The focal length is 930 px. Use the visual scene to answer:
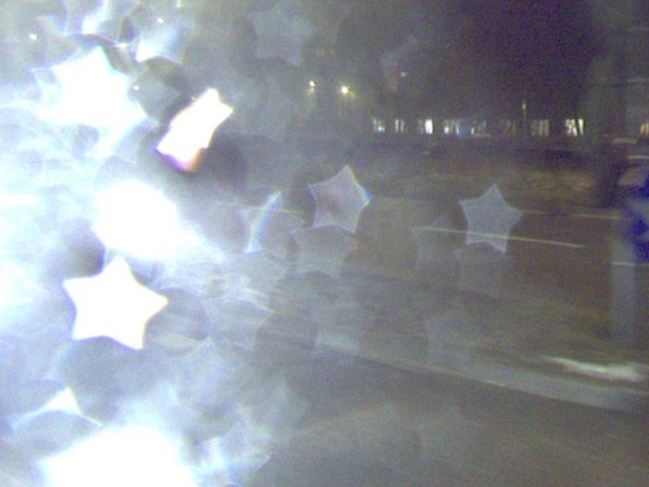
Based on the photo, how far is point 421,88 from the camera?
66.4 meters

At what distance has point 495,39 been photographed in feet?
228

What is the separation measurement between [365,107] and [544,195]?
56.3 metres

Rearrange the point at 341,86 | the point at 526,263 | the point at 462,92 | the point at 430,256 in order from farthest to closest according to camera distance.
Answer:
1. the point at 341,86
2. the point at 462,92
3. the point at 430,256
4. the point at 526,263

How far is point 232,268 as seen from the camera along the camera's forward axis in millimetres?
9318

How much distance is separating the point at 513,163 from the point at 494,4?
45697 millimetres

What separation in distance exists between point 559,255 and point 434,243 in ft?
6.12

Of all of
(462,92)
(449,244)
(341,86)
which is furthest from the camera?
(341,86)

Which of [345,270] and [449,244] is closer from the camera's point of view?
[345,270]

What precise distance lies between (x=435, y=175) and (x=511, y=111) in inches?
1633

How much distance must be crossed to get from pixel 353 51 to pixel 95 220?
74.0 metres

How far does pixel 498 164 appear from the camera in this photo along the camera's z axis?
69.2 feet

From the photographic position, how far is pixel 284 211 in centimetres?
1696

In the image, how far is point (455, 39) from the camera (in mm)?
65387

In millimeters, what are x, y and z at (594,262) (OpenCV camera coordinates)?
(2922, 243, 9998)

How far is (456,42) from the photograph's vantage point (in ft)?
215

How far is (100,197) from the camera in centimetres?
670

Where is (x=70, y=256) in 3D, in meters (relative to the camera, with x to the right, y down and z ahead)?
(-1.54, 0.06, 6.36)

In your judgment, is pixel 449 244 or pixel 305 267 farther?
pixel 449 244

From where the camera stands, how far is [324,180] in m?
22.4

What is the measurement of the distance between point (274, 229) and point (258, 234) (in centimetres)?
75

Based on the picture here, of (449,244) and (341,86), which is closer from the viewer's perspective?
(449,244)

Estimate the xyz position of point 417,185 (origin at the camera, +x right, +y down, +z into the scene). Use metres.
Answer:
(1.94, -1.15, 19.90)
